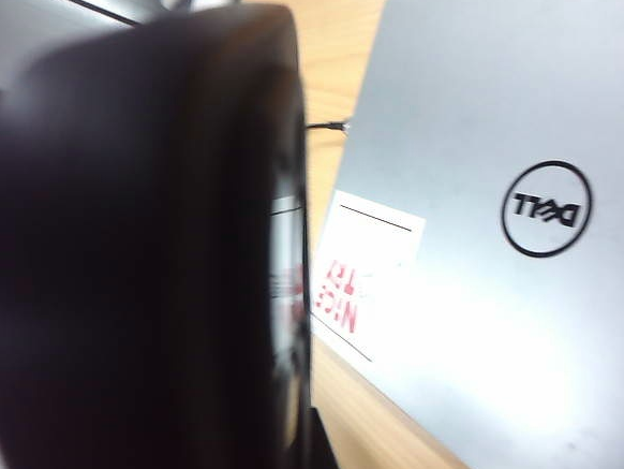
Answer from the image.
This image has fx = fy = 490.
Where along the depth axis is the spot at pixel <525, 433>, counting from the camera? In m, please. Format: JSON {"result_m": 0.185}
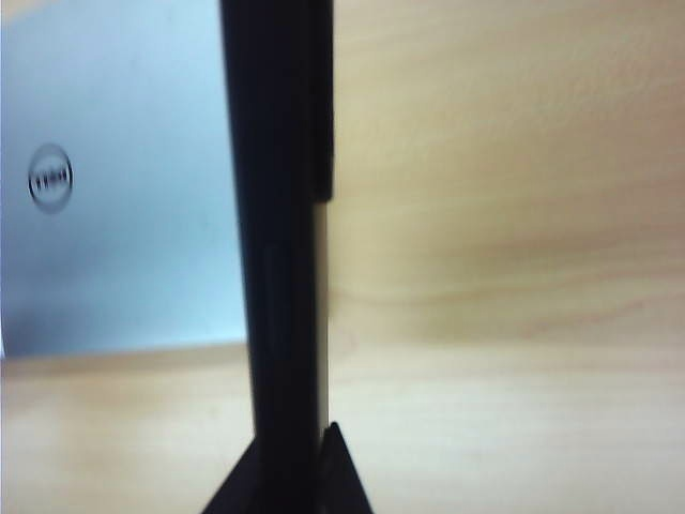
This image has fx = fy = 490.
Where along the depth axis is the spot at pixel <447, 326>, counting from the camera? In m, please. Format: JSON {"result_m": 0.233}
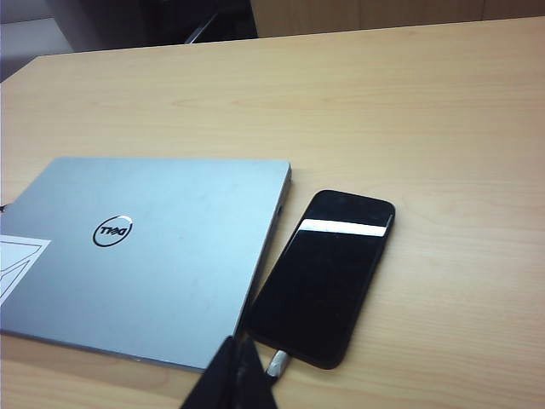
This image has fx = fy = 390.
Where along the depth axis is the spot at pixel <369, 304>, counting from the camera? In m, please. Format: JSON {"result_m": 0.306}
